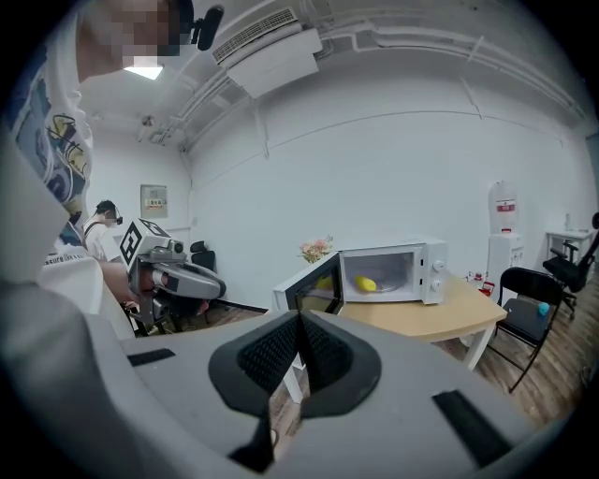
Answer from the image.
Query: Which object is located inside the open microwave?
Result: A yellow object
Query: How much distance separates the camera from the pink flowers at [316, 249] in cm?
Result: The pink flowers at [316, 249] has a depth from the camera of 74 cm.
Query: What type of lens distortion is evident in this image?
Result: Fisheye distortion
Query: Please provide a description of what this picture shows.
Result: The picture shows a wide-angle view from a gripper with dark jaws in a white-walled room, with an open appliance on a wooden table, a water dispenser, black chairs, and people wearing head-mounted devices on the left.
